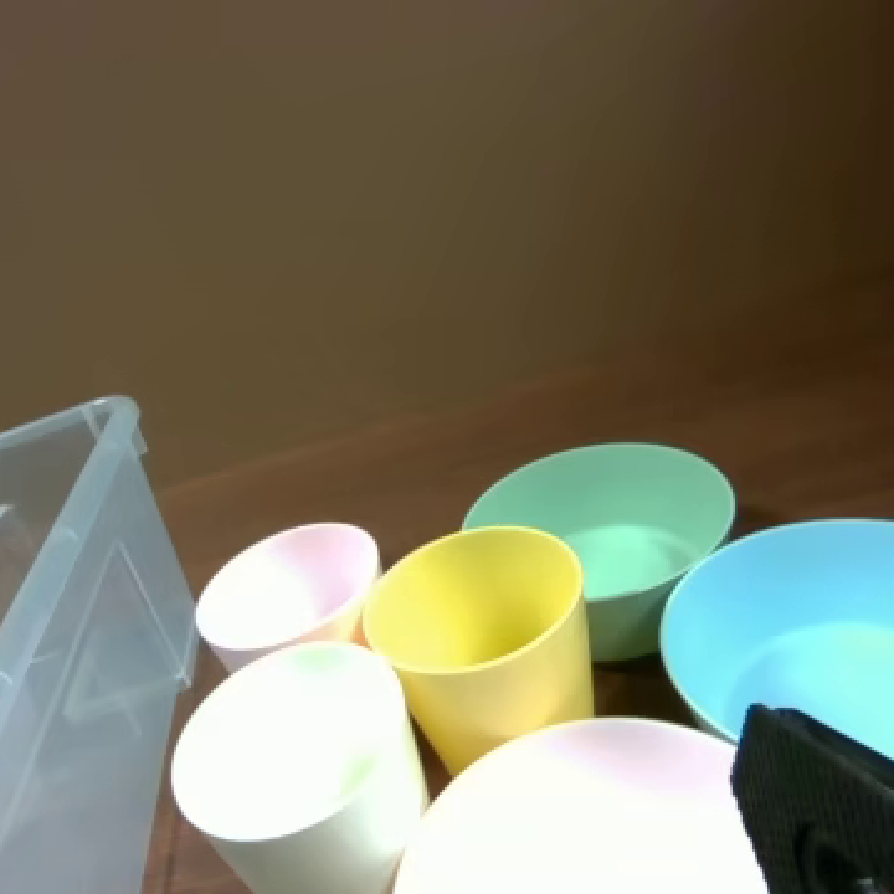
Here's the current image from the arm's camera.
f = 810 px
In the camera image, which way does the gripper travel when it goes straight from the pink cup at (284, 597) over to the yellow cup at (475, 629): right or left?
right
Would light from a torch held at the pink cup at (284, 597) have to travel right or left across the picture to reach the yellow cup at (475, 629)?
right
Cropping away the half of the image without the part of the blue bowl at (867, 622), which half would be kept, left or right?
right
